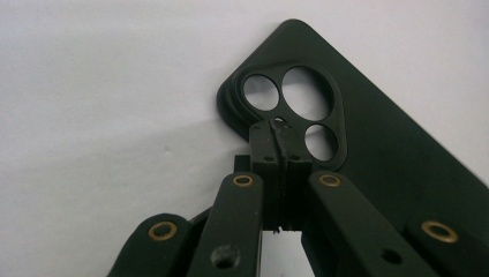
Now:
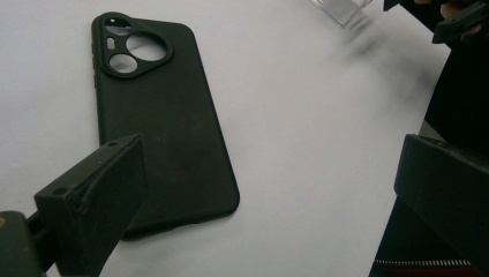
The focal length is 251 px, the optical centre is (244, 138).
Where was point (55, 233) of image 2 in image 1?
on the gripper
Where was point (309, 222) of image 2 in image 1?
out of view
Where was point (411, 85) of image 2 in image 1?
out of view
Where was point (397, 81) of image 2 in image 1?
out of view
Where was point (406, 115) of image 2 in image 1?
out of view
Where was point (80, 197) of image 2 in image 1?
on the gripper
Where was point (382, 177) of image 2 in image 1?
out of view
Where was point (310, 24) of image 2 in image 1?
out of view
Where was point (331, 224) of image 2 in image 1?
out of view
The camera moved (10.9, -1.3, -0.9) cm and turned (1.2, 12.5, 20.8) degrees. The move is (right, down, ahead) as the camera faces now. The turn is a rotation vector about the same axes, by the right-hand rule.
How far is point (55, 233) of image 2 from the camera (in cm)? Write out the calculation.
Match in image 1: it moves with the camera, so can't triangulate
Depth: about 5.6 cm
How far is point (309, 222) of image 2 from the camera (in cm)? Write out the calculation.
Match in image 1: out of view, so can't triangulate
Depth: about 18.5 cm
